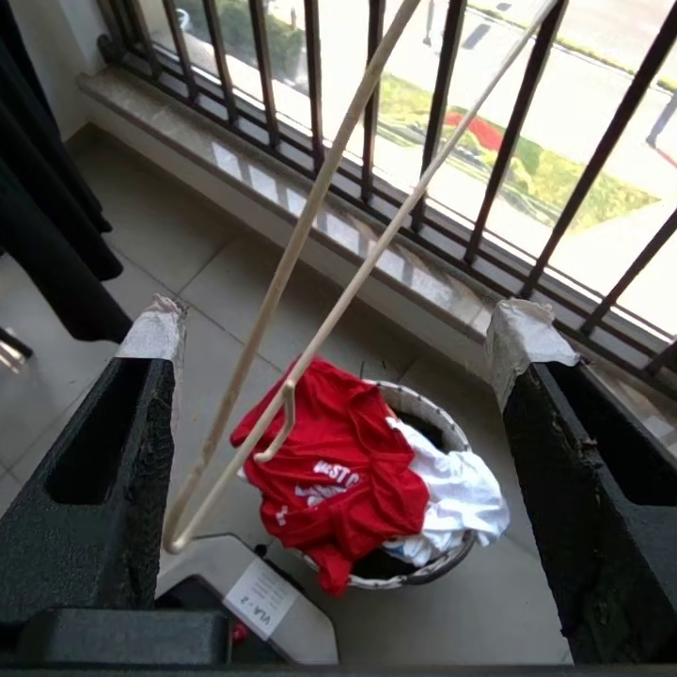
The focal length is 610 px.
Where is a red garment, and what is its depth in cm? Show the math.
Position in the image: (343, 492)
Opposite edges: (265, 526), (390, 427)
Size in pixels = √((390 − 265)² + (526 − 427)²) = 159 px
Actual size ≈ 27.6 cm
Depth = focal length × actual size ÷ size in pixels = 610 × 27.6 ÷ 159 = 105.9 cm
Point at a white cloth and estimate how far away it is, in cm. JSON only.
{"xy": [468, 506], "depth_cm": 100.4}
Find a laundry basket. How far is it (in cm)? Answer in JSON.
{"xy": [405, 401], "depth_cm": 115.3}
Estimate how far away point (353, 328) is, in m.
1.562
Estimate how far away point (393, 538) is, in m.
1.004
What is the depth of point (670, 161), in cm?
81.0
